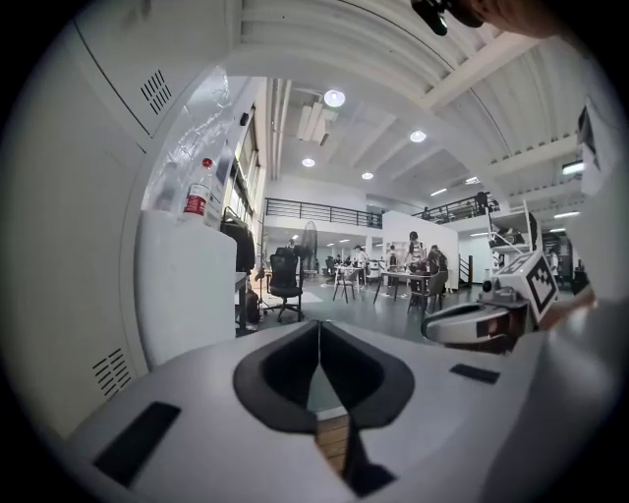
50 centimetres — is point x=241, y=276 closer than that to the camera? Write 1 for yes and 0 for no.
0
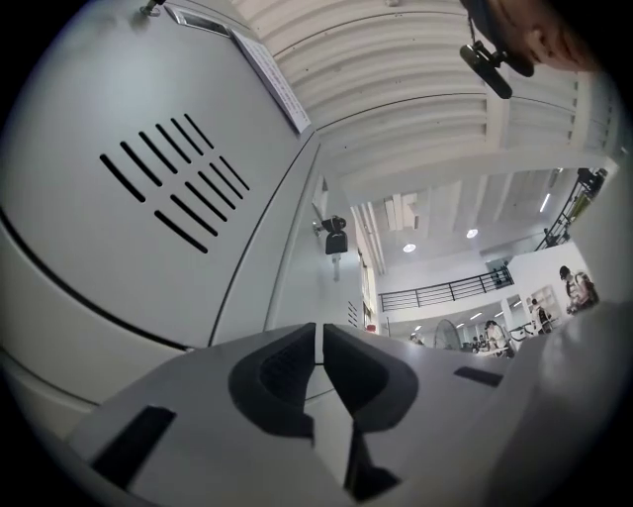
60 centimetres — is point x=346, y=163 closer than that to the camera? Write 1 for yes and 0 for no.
0
